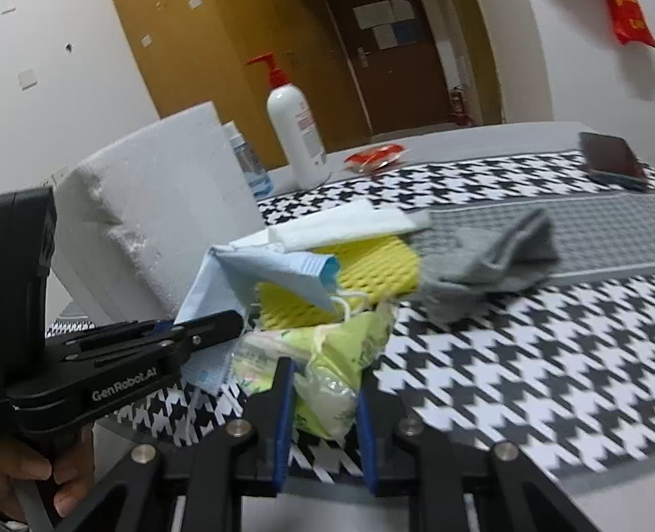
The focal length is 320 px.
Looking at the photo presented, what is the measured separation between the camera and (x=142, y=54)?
1224 millimetres

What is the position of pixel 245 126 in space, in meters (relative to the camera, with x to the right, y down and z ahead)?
(-0.399, -0.690, 1.428)

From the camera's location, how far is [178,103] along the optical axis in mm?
1394

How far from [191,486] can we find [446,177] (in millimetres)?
353

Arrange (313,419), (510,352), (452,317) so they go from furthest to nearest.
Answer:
(452,317), (510,352), (313,419)

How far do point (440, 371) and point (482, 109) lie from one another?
2.853 m

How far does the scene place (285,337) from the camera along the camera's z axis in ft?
0.423

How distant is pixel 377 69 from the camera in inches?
125.15

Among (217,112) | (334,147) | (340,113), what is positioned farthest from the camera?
(340,113)

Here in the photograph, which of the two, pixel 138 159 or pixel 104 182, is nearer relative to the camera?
pixel 104 182

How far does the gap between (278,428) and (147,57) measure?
1907mm

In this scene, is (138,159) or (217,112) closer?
(138,159)

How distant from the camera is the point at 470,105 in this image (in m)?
2.754

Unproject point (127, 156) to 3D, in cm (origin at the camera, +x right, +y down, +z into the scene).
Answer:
(-14.4, -8.2, 18.8)

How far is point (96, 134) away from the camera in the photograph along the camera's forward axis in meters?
1.088

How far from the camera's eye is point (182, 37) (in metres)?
1.152

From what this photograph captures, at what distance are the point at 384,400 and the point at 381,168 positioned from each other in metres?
0.365

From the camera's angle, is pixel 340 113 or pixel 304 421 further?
pixel 340 113

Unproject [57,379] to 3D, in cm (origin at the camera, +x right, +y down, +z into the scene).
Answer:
(-10.9, 4.4, 8.7)

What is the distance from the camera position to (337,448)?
13.1 centimetres

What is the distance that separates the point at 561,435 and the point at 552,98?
133.7 centimetres

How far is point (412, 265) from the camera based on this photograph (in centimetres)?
20.3

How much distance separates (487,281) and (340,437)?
0.337ft
